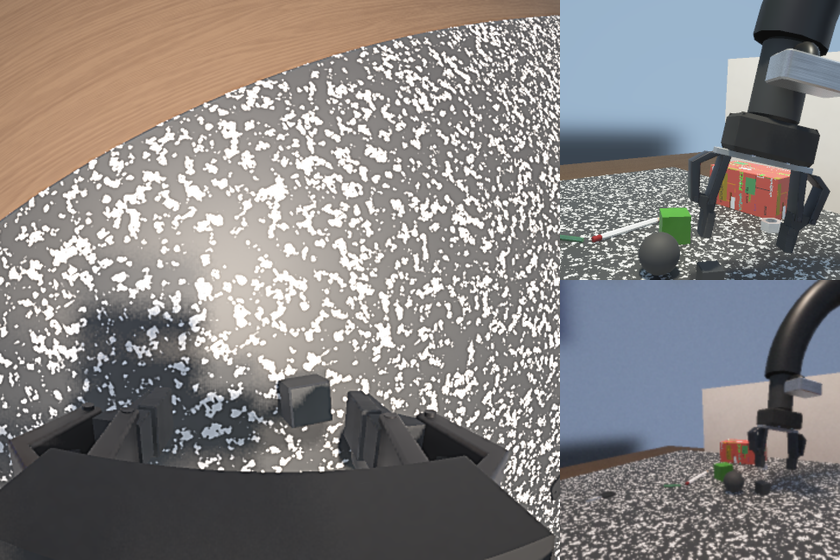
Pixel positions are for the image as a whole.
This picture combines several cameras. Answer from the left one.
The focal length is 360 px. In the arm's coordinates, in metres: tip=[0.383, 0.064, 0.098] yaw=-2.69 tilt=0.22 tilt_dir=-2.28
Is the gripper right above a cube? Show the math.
Cube: at (306, 400)
Where the gripper would land: (242, 390)
Error right in the image ≈ 0.028 m
Error up in the image ≈ -0.001 m
Image right, in the arm's axes = (cos(yaw), sin(yaw)) = (cos(-2.69), sin(-2.69)) = (-0.900, -0.436)
Image up, in the arm's axes = (-sin(yaw), cos(yaw)) = (0.436, -0.900)
Move = error right × image right + error up × image up = 0.028 × (-0.900, -0.436) + (-0.001) × (0.436, -0.900) = (-0.026, -0.011) m
New position = tip + move = (0.383, 0.064) + (-0.026, -0.011) = (0.357, 0.053) m
Distance to move = √((-0.026)² + (-0.011)²) = 0.028 m
Lined up (within 0.02 m)? 0.028 ≥ 0.02, so no
